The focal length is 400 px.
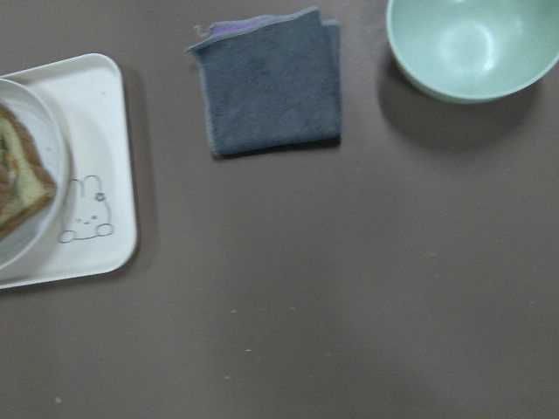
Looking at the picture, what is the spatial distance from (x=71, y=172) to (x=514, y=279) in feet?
1.40

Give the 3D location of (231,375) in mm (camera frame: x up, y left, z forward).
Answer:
(-151, 44, 363)

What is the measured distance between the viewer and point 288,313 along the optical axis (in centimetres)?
36.0

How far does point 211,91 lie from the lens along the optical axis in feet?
1.26

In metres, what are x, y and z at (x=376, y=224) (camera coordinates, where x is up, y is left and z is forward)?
(-0.015, -0.085, 0.355)

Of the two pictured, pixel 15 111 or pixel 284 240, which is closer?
pixel 284 240

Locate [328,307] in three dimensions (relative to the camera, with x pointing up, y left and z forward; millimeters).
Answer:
(-88, -42, 355)

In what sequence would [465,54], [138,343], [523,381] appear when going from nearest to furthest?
[523,381]
[465,54]
[138,343]

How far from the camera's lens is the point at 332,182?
1.199 ft

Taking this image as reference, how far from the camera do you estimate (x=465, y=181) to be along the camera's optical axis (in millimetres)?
346

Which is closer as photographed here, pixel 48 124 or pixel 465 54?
pixel 465 54

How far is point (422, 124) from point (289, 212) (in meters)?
0.14

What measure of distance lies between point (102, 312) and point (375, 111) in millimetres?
321

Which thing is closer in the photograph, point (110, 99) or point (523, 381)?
point (523, 381)

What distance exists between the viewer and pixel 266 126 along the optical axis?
37.0 cm

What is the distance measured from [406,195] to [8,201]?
0.37 m

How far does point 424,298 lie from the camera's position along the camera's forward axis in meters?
0.34

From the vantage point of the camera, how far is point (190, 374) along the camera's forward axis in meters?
0.37

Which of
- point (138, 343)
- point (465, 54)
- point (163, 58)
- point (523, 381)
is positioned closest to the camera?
point (523, 381)

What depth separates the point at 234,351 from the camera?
365 millimetres

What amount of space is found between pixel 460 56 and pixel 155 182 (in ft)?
0.99

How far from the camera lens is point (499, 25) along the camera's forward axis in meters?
0.35

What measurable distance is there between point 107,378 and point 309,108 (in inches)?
12.46
